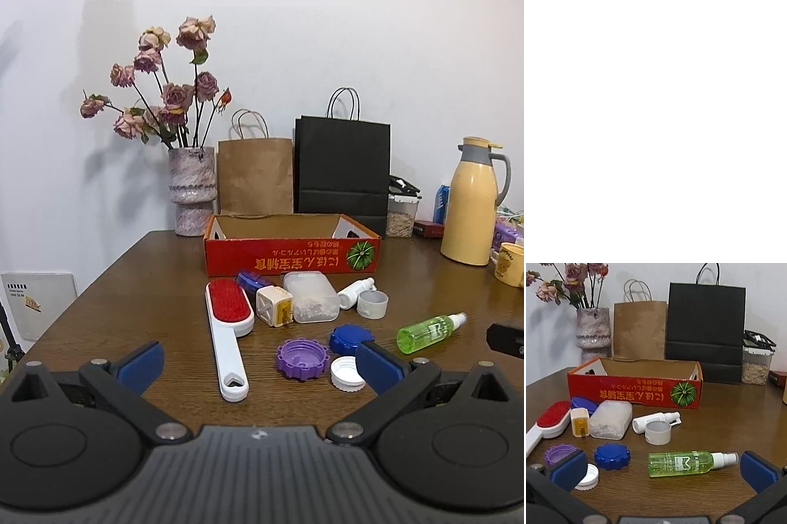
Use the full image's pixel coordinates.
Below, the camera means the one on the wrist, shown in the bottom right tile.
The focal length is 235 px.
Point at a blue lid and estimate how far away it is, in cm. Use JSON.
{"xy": [612, 455], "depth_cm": 33.2}
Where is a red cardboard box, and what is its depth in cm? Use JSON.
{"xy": [633, 390], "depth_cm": 55.1}
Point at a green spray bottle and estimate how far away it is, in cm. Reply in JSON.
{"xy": [689, 463], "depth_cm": 30.9}
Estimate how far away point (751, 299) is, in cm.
79.0
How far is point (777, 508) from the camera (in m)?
0.064
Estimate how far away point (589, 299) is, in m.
0.878
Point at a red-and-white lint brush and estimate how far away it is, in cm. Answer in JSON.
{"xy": [538, 434], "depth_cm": 36.5}
